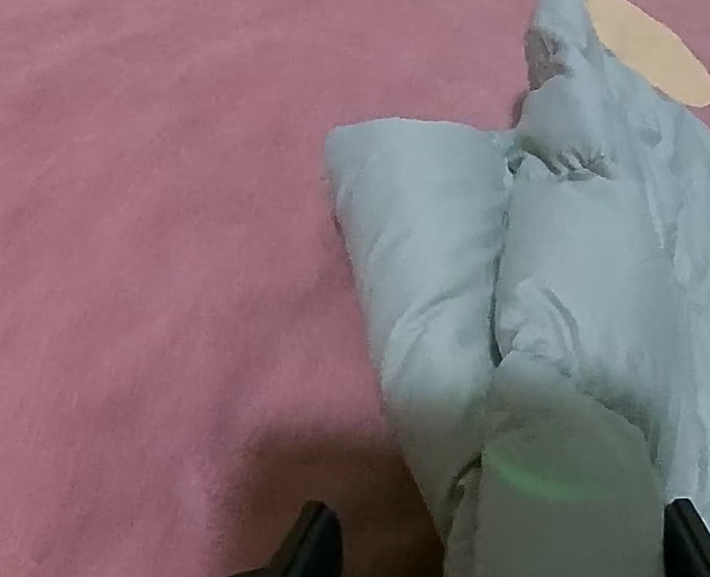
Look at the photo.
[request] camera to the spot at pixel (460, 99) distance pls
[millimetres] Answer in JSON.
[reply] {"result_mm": 230}
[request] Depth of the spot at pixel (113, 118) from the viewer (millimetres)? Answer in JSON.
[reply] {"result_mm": 174}
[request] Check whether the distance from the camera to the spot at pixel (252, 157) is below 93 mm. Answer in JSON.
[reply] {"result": false}
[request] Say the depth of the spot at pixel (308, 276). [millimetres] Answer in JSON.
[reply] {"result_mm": 162}
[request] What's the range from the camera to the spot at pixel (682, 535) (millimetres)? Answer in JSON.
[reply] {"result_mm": 88}
